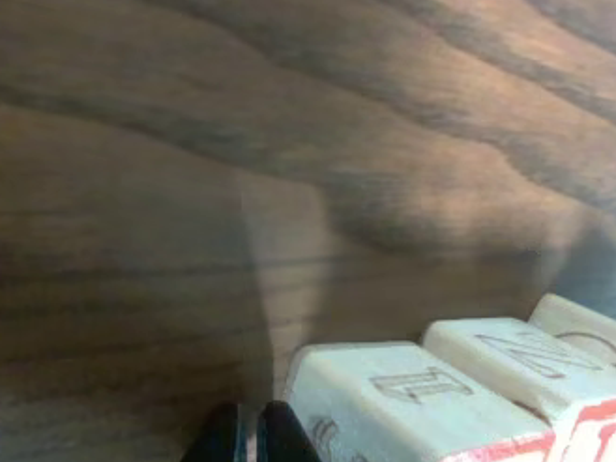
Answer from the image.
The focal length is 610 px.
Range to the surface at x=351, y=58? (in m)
0.088 m
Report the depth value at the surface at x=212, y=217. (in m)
0.082 m
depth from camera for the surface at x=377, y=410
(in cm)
8.7 cm
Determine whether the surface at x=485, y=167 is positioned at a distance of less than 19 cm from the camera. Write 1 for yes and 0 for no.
1
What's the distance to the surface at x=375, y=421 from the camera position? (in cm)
8.7 cm
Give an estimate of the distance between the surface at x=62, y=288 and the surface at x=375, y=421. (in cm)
4.6 cm
